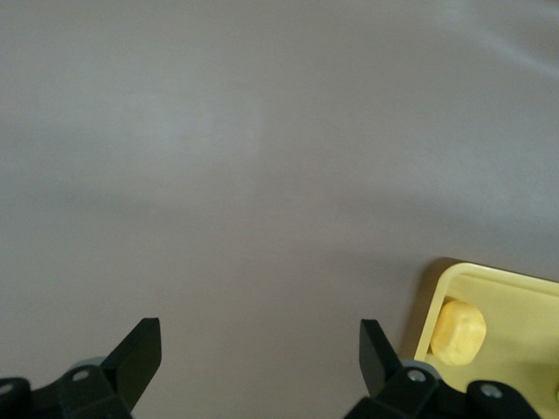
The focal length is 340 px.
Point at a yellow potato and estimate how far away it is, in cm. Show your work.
Position in the image: (460, 329)
Opposite edges: (448, 364), (469, 305)
Apparent span = sqrt((469 - 448)**2 + (364 - 305)**2) = 63 px
Real span ~ 8.7 cm
Distance from the camera = focal length * real span / apparent span = 340 * 8.7 / 63 = 47.0 cm
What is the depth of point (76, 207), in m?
0.50
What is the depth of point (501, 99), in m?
0.44
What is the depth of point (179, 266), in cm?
50.0
